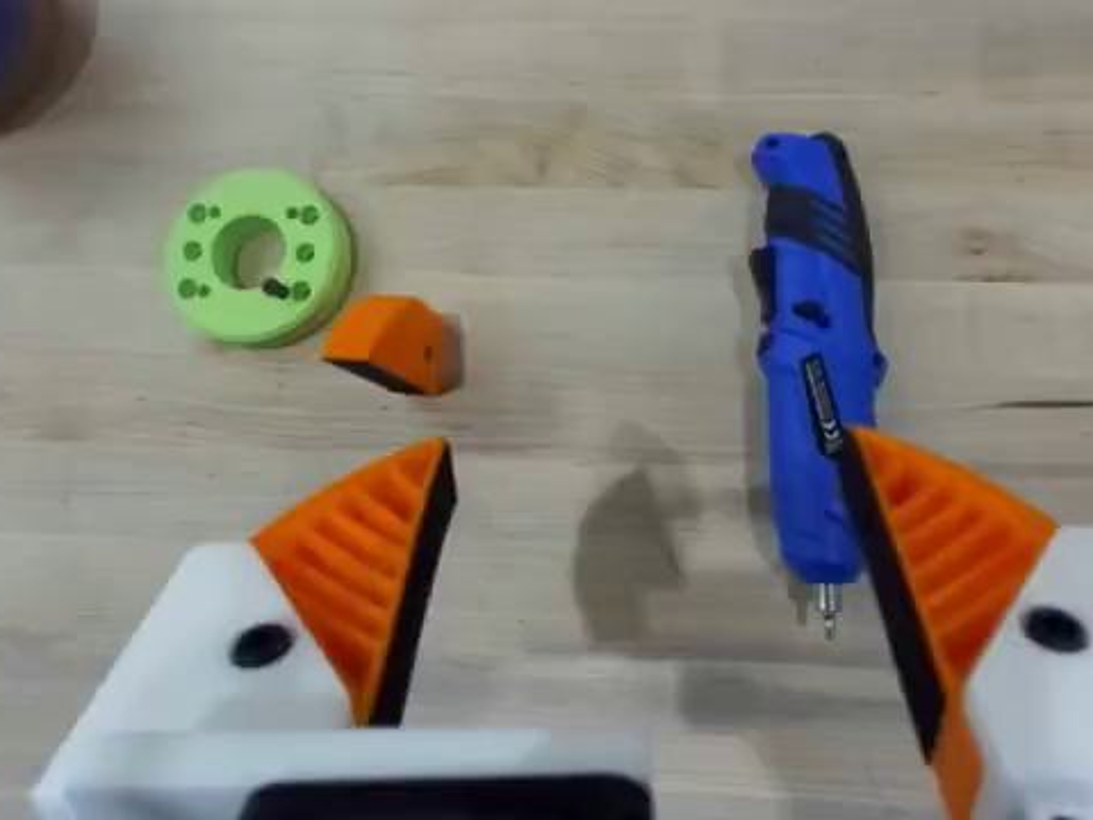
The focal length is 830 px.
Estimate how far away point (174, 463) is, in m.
0.413
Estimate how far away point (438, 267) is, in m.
0.419
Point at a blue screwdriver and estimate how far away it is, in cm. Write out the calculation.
Location: (818, 354)
Opposite edges: (799, 134), (843, 583)
Size in the image = √((843 - 799)² + (583 - 134)²) = 451 px
Actual size ≈ 20.1 cm
Depth = focal length × actual size / size in the image = 830 × 20.1 / 451 = 37.0 cm
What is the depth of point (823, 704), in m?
0.374
